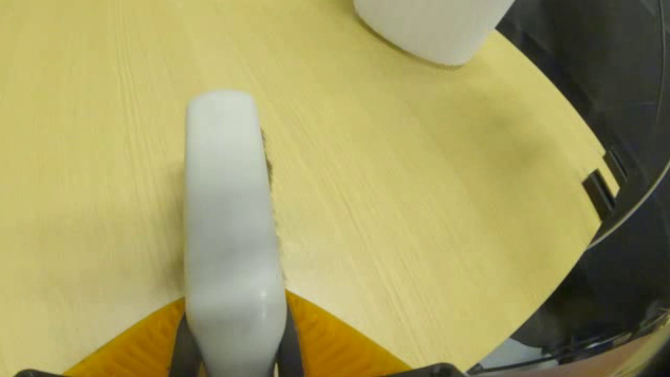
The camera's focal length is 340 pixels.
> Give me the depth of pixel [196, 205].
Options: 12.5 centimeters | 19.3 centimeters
12.5 centimeters
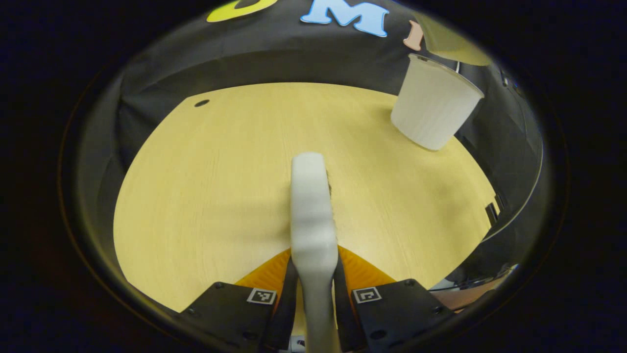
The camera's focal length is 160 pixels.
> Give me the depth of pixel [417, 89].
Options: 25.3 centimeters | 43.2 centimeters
25.3 centimeters
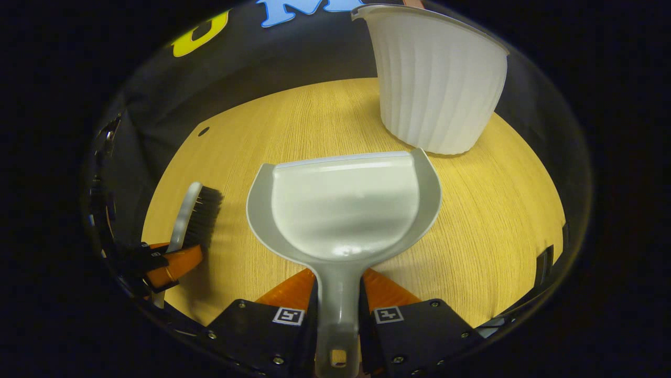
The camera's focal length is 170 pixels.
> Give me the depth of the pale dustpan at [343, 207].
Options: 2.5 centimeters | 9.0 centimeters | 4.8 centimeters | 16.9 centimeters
16.9 centimeters
